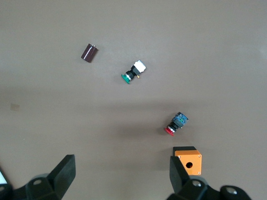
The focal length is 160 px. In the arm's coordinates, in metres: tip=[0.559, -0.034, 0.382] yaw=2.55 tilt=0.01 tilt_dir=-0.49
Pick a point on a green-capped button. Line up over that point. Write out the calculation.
Green-capped button: pixel (133, 71)
Where the gripper would land: (131, 105)
Offset right in the picture ≈ 0.009 m
Offset up in the picture ≈ 0.108 m
Picture right, in the arm's axes = (cos(yaw), sin(yaw)) = (cos(2.55), sin(2.55)) = (-0.830, 0.558)
Picture up, in the arm's axes = (-sin(yaw), cos(yaw)) = (-0.558, -0.830)
Move = offset right × picture right + offset up × picture up = 0.009 × (-0.830, 0.558) + 0.108 × (-0.558, -0.830) = (-0.068, -0.085) m
New position = tip + move = (0.559, -0.034) + (-0.068, -0.085) = (0.491, -0.119) m
Distance to move = √((-0.068)² + (-0.085)²) = 0.109 m
Lined up already (within 0.02 m)? 0.109 ≥ 0.02, so no
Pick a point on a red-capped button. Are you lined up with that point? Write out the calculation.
Red-capped button: pixel (176, 123)
Where the gripper would land: (131, 105)
Offset right in the picture ≈ 0.145 m
Offset up in the picture ≈ -0.060 m
Picture right, in the arm's axes = (cos(yaw), sin(yaw)) = (cos(2.55), sin(2.55)) = (-0.830, 0.558)
Picture up, in the arm's axes = (-sin(yaw), cos(yaw)) = (-0.558, -0.830)
Move = offset right × picture right + offset up × picture up = 0.145 × (-0.830, 0.558) + (-0.060) × (-0.558, -0.830) = (-0.087, 0.131) m
New position = tip + move = (0.559, -0.034) + (-0.087, 0.131) = (0.472, 0.097) m
Distance to move = √((-0.087)² + 0.131²) = 0.157 m
Lined up (within 0.02 m)? 0.157 ≥ 0.02, so no
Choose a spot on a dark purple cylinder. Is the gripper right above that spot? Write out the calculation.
Dark purple cylinder: pixel (89, 53)
Where the gripper would land: (131, 105)
Offset right in the picture ≈ -0.128 m
Offset up in the picture ≈ 0.168 m
Picture right, in the arm's axes = (cos(yaw), sin(yaw)) = (cos(2.55), sin(2.55)) = (-0.830, 0.558)
Picture up, in the arm's axes = (-sin(yaw), cos(yaw)) = (-0.558, -0.830)
Move = offset right × picture right + offset up × picture up = -0.128 × (-0.830, 0.558) + 0.168 × (-0.558, -0.830) = (0.012, -0.211) m
New position = tip + move = (0.559, -0.034) + (0.012, -0.211) = (0.571, -0.245) m
Distance to move = √(0.012² + (-0.211)²) = 0.211 m
Lined up (within 0.02 m)? 0.211 ≥ 0.02, so no
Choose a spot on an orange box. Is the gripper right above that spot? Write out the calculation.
Orange box: pixel (188, 161)
Where the gripper would land: (131, 105)
Offset right in the picture ≈ 0.180 m
Offset up in the picture ≈ -0.175 m
Picture right, in the arm's axes = (cos(yaw), sin(yaw)) = (cos(2.55), sin(2.55)) = (-0.830, 0.558)
Picture up, in the arm's axes = (-sin(yaw), cos(yaw)) = (-0.558, -0.830)
Move = offset right × picture right + offset up × picture up = 0.180 × (-0.830, 0.558) + (-0.175) × (-0.558, -0.830) = (-0.052, 0.246) m
New position = tip + move = (0.559, -0.034) + (-0.052, 0.246) = (0.507, 0.212) m
Distance to move = √((-0.052)² + 0.246²) = 0.251 m
Lined up (within 0.02 m)? 0.251 ≥ 0.02, so no
